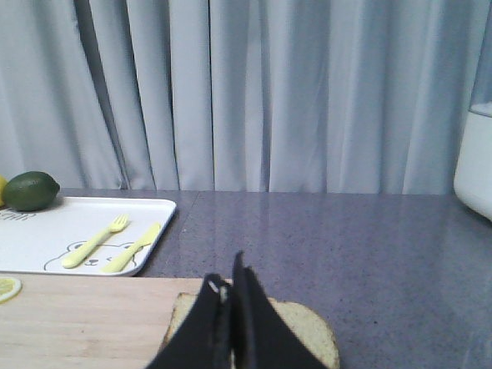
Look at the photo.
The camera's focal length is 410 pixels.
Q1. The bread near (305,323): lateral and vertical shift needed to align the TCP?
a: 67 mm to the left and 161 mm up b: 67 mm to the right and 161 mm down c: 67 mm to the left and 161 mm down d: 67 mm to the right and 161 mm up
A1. b

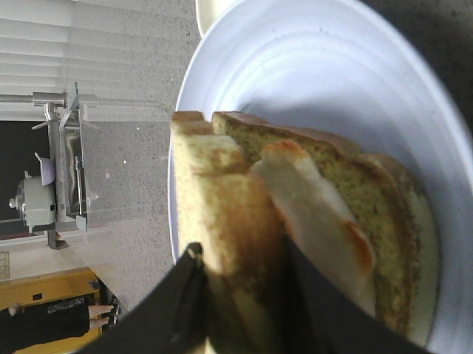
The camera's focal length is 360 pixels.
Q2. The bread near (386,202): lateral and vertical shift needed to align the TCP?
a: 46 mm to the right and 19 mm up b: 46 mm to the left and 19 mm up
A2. a

